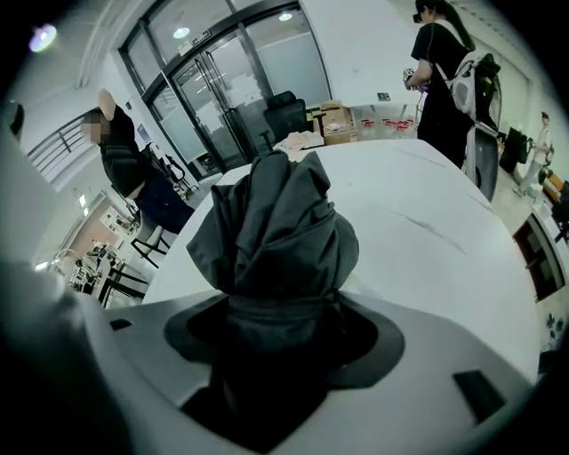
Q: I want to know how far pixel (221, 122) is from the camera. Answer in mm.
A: I'd estimate 2085 mm.
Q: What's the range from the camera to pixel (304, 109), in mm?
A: 1319 mm from the camera.
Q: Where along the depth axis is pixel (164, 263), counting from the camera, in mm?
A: 267 mm or so.
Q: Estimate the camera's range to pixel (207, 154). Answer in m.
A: That's 2.684 m.
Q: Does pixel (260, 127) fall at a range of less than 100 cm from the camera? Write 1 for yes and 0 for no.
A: 0
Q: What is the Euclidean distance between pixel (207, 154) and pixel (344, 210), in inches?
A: Around 138.3 in, point to point.
